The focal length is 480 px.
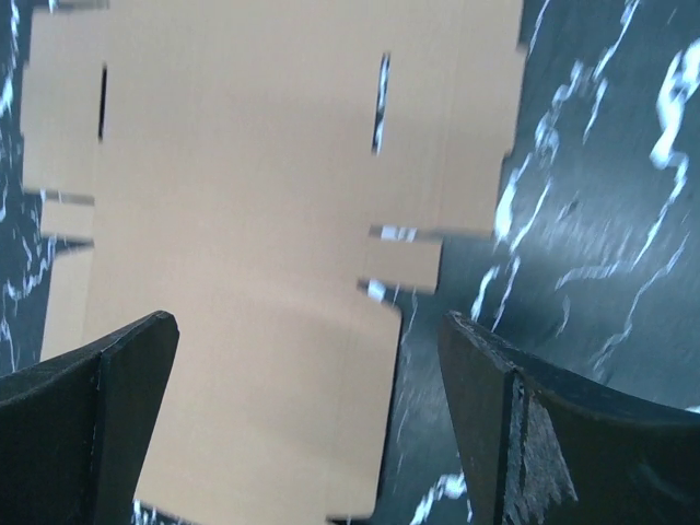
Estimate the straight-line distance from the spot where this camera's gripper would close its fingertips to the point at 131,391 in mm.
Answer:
54

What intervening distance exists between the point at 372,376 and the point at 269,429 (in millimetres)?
72

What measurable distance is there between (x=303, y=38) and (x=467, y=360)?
21.7 centimetres

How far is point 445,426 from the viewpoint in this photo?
24.3cm

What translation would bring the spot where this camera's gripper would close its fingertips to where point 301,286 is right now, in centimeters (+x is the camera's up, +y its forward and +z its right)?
(0.6, 11.9, -1.3)

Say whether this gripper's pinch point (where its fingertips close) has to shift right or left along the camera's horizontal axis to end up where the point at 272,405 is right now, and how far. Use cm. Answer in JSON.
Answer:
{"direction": "left", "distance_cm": 3.0}

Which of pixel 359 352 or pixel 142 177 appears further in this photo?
pixel 142 177

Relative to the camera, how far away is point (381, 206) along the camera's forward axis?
0.253 m

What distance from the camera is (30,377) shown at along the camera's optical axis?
3.41 inches

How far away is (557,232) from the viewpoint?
0.226 metres

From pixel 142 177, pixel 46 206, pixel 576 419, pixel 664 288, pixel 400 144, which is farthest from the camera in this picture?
pixel 46 206

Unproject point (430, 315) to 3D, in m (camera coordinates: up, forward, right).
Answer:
(-0.027, 0.245, 0.041)

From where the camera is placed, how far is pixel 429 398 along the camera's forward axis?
0.806ft

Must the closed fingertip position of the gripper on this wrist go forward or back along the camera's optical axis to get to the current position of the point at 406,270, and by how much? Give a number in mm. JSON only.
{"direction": "forward", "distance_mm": 100}

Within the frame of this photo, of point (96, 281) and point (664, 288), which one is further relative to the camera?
point (96, 281)

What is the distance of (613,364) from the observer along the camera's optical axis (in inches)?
8.62

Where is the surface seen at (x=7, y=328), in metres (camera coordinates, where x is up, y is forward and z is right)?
(-0.051, 0.348, -0.263)

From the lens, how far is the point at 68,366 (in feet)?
0.303

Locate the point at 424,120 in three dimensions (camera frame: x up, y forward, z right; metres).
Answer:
(0.072, 0.245, 0.038)

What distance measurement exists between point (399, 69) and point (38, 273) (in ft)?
0.954

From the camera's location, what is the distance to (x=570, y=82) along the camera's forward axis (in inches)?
8.82

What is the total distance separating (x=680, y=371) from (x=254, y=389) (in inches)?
8.40

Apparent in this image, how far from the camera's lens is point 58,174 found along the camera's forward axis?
329 millimetres

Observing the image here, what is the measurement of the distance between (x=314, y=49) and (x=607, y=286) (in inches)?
7.62

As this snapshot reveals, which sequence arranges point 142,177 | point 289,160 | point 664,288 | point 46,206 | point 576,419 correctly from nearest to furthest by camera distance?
point 576,419 → point 664,288 → point 289,160 → point 142,177 → point 46,206

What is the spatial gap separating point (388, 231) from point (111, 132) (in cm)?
20.5

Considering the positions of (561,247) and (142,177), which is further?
(142,177)
